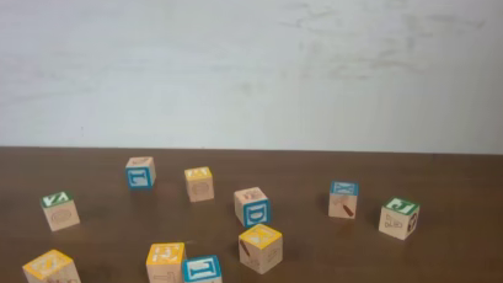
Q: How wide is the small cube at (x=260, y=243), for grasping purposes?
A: Approximately 0.039 m.
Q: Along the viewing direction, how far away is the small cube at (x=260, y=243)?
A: Approximately 0.364 m.
